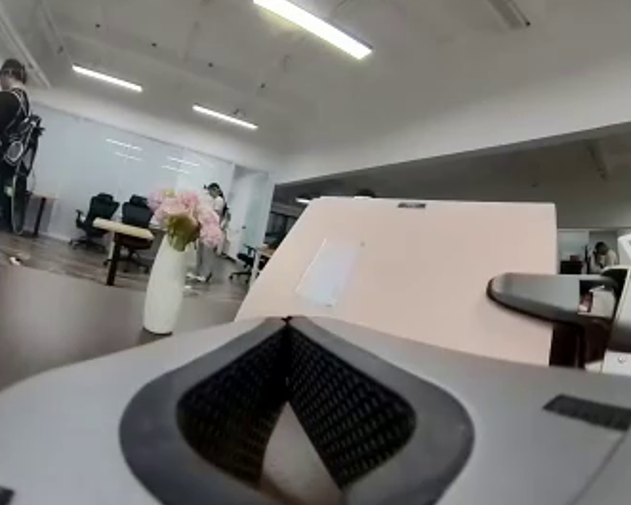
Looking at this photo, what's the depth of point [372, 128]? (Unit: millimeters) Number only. 3966
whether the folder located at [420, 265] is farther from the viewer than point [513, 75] nope
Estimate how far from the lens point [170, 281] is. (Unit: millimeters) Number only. 573
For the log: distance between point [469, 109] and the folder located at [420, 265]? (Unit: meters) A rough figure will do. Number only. 3.25
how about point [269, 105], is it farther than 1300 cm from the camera nope
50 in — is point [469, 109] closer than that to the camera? nope
